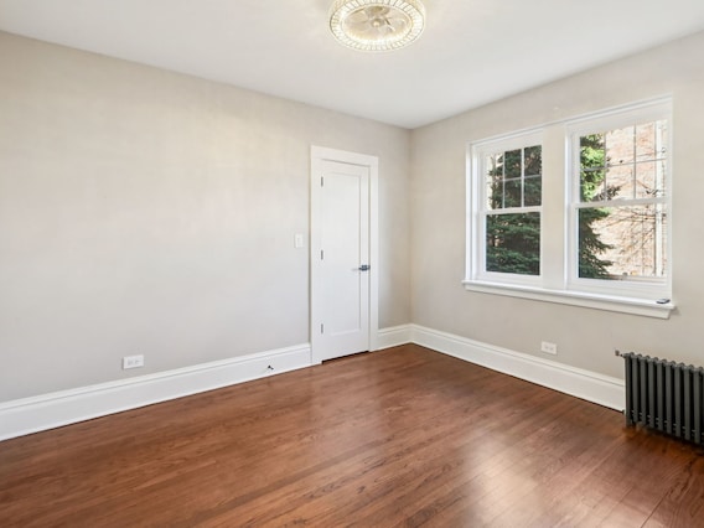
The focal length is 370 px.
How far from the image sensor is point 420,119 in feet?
13.8

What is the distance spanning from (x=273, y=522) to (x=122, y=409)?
1.78 meters

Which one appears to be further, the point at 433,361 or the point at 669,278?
the point at 433,361

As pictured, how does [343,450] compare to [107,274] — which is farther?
[107,274]

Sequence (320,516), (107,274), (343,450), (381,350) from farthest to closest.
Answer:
(381,350), (107,274), (343,450), (320,516)

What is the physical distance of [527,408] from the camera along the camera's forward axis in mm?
2836

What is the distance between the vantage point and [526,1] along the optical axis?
209 cm

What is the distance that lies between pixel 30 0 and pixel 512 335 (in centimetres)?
424

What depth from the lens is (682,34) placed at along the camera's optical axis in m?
2.43

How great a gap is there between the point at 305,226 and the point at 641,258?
112 inches

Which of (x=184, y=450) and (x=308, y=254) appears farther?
(x=308, y=254)

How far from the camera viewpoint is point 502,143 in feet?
12.2

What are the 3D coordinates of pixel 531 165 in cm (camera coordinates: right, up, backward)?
(170, 93, -353)

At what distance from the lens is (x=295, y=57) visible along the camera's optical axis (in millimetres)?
2759

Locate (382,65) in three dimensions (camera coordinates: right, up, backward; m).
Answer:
(0.23, 1.52, -2.87)

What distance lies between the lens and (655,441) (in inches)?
92.7

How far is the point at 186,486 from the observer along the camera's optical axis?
6.45 ft

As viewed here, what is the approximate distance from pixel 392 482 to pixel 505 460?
0.70 metres

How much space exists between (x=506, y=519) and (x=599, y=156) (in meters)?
2.78

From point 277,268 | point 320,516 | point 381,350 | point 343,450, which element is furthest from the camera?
point 381,350

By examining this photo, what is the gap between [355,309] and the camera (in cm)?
420

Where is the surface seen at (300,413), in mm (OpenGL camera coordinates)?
(-382, -1111, -2790)

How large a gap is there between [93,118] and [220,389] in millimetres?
2309
